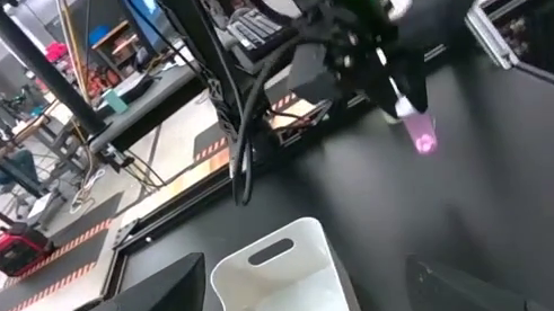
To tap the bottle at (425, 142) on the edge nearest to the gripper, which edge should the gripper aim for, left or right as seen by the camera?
left
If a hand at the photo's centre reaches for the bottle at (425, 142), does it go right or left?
right
